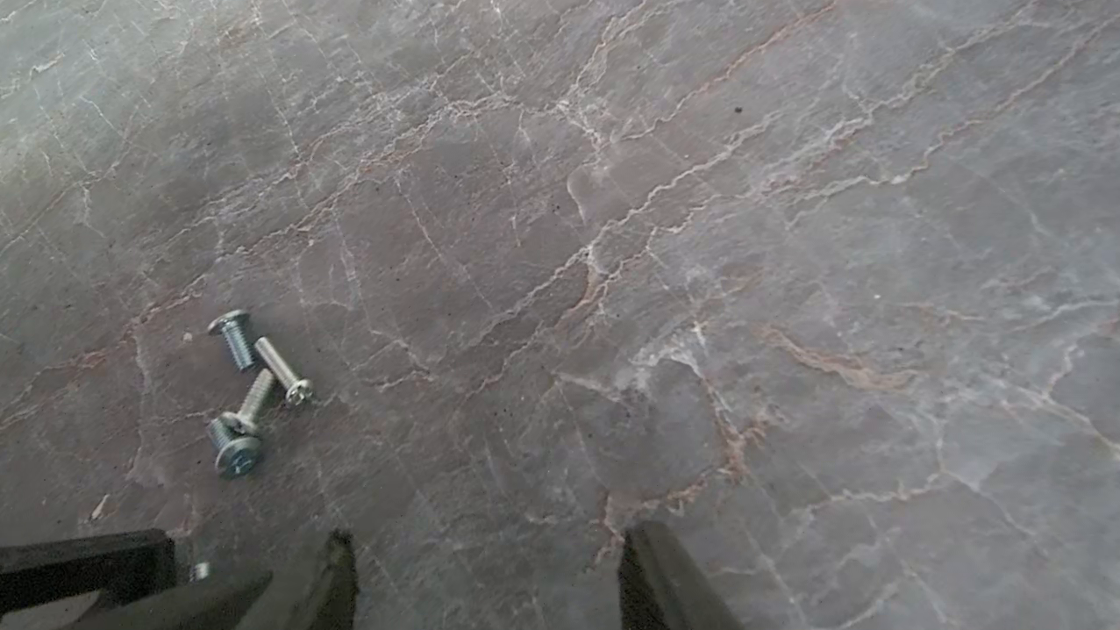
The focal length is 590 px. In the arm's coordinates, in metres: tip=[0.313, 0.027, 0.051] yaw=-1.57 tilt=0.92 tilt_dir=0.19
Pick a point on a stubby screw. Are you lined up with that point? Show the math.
Stubby screw: pixel (290, 379)
Going straight down, the gripper lands at: (535, 565)
Gap right in the image ≈ -0.067 m
Gap up in the image ≈ 0.041 m
Image right, in the arm's axes = (cos(yaw), sin(yaw)) = (cos(-1.57), sin(-1.57)) = (0.001, -1.000)
Image up, in the arm's axes = (-sin(yaw), cos(yaw)) = (1.000, 0.001)
Move = gap right × image right + gap up × image up = -0.067 × (0.001, -1.000) + 0.041 × (1.000, 0.001) = (0.041, 0.067) m
Target = tip + move = (0.313, 0.027) + (0.041, 0.067) = (0.354, 0.094) m
Length of the move = √(0.041² + 0.067²) = 0.079 m
Lined up (within 0.02 m)? 0.079 ≥ 0.02, so no
